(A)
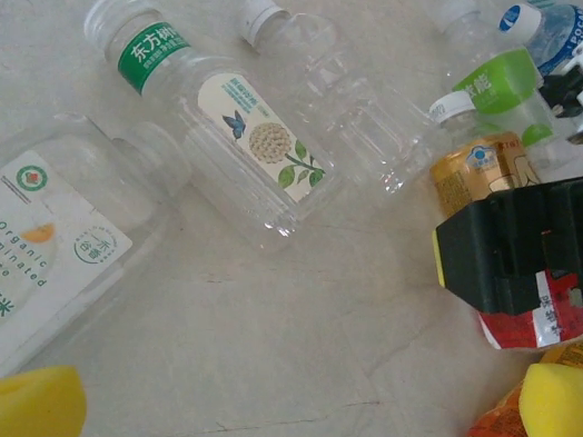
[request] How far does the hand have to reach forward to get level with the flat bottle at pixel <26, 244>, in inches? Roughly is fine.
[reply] Approximately 3 inches.
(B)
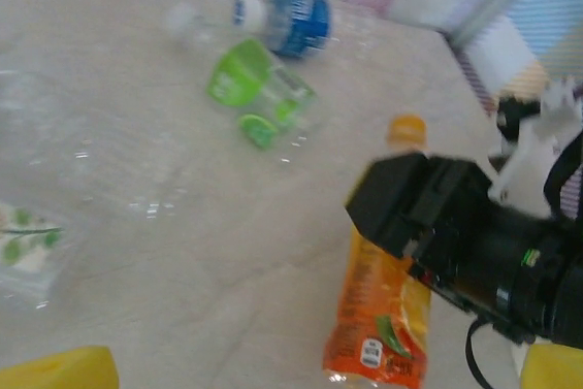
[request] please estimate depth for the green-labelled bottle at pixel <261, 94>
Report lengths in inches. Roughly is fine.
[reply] Approximately 13 inches.
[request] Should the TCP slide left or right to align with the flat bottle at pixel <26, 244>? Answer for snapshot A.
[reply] Left.
